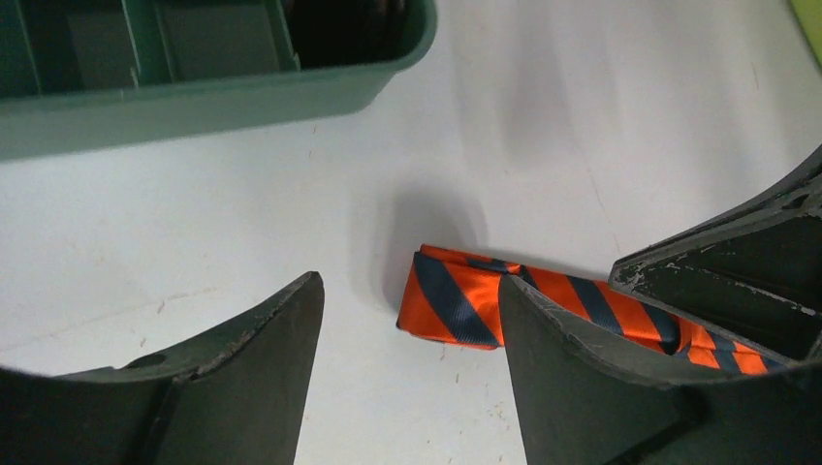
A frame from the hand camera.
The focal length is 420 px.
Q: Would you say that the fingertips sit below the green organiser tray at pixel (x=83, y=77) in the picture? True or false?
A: True
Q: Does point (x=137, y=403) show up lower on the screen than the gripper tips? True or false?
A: True
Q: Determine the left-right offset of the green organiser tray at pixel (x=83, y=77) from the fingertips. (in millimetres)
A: Left 168 mm
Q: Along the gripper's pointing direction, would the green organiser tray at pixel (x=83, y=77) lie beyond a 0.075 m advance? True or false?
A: True
